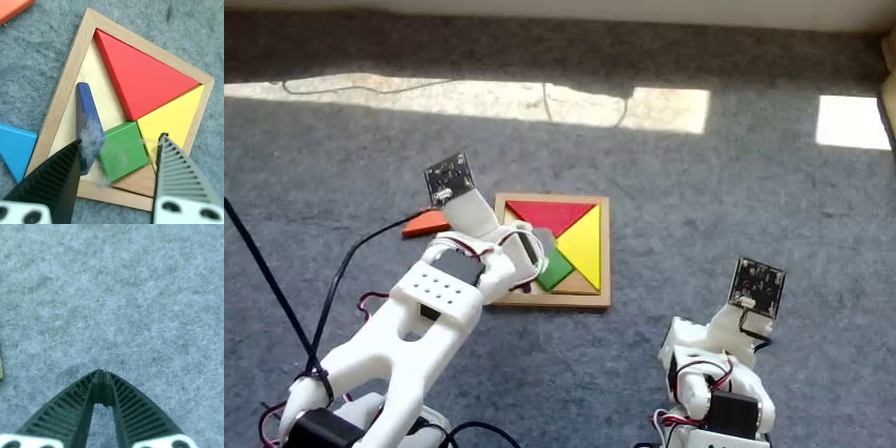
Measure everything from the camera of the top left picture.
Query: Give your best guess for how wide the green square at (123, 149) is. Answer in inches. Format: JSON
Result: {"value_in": 1.5}
